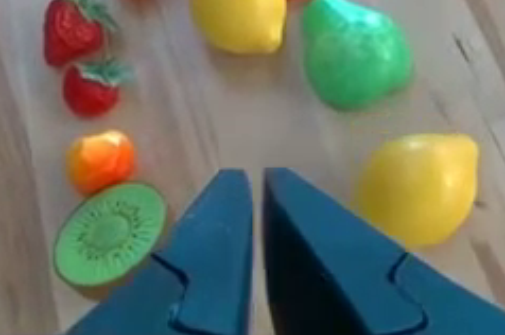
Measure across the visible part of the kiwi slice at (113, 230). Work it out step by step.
Actual size ≈ 5.1 cm
Edge pixels: (64, 280), (155, 188)
Apparent size = √((155 − 64)² + (280 − 188)²) = 129 px
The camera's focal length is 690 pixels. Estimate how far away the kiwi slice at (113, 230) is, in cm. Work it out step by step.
Distance from the camera = focal length × actual size / apparent size = 690 × 5.1 / 129 = 27.3 cm
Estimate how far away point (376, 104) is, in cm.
31.7
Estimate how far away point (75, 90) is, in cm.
32.4
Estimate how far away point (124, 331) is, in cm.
5.9
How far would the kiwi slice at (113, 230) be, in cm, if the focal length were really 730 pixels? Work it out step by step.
Distance from the camera = focal length × actual size / apparent size = 730 × 5.1 / 129 = 28.9 cm
